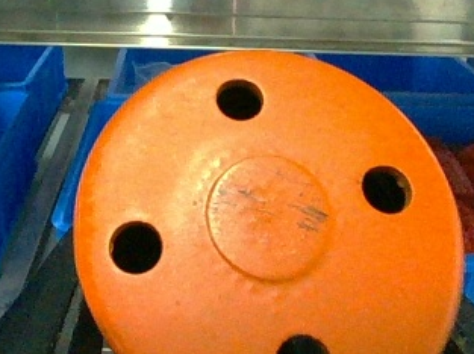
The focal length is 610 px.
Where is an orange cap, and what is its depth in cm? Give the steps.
Position in the image: (268, 242)
Endpoints: (76, 245), (461, 245)
Size in the image = 461 − 76 = 385 px
True size ≈ 4.3 cm
Depth = focal length × true size ÷ size in the image = 610 × 4.3 ÷ 385 = 6.8 cm
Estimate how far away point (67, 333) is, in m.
0.068
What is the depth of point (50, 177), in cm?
116.9
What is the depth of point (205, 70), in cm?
7.3
